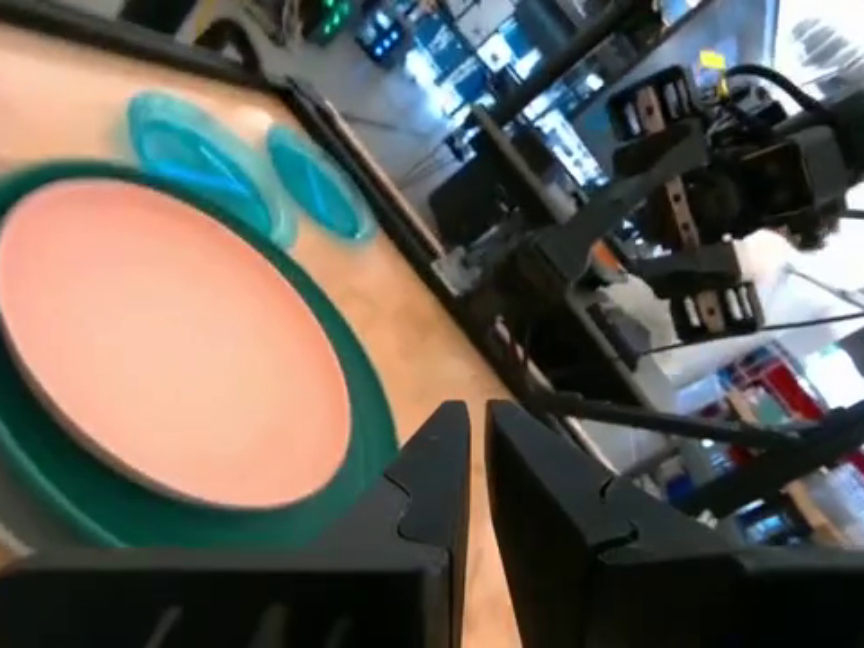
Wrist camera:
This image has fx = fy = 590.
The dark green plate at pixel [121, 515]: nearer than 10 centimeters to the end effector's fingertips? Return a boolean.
false
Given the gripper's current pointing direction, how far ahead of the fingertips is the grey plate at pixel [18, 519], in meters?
0.069 meters ahead.
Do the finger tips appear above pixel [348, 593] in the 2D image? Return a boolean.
True.
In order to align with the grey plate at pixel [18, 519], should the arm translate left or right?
Left, as far as I can tell.
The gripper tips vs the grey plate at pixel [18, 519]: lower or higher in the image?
In the image, the gripper tips appear higher than the grey plate at pixel [18, 519].
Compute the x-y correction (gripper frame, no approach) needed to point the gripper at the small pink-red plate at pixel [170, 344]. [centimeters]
Go 14.0 centimeters left and 5.6 centimeters down.
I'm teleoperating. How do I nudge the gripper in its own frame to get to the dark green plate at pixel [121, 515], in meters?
The gripper should go 0.123 meters left, 0.087 meters down and 0.087 meters forward.
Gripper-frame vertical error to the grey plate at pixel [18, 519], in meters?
In the gripper's own frame, the vertical correction needed to align with the grey plate at pixel [18, 519] is 0.075 meters down.
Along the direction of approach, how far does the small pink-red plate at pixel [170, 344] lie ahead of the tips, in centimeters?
18.6 centimeters more.
